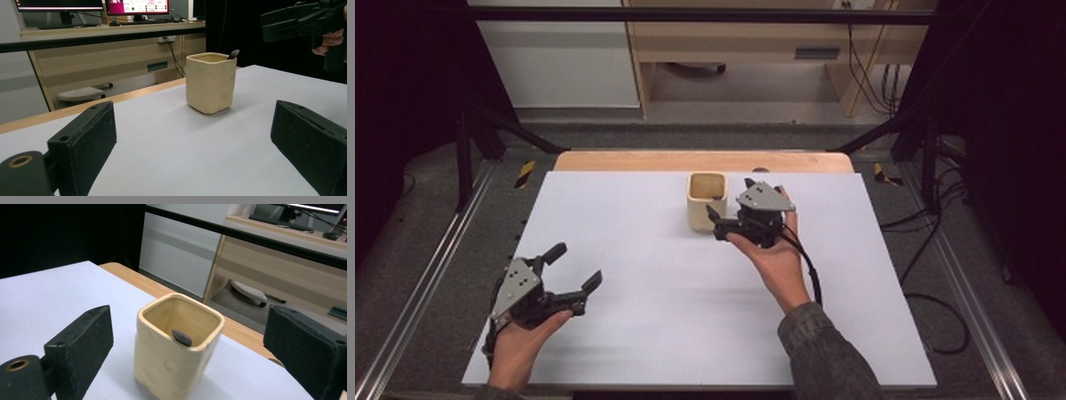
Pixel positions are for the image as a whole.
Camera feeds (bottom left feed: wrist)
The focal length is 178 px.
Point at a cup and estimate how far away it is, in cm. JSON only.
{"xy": [176, 367], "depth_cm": 17.2}
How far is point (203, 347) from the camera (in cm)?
16.4
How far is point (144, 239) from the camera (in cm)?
173.0
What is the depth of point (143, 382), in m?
0.226
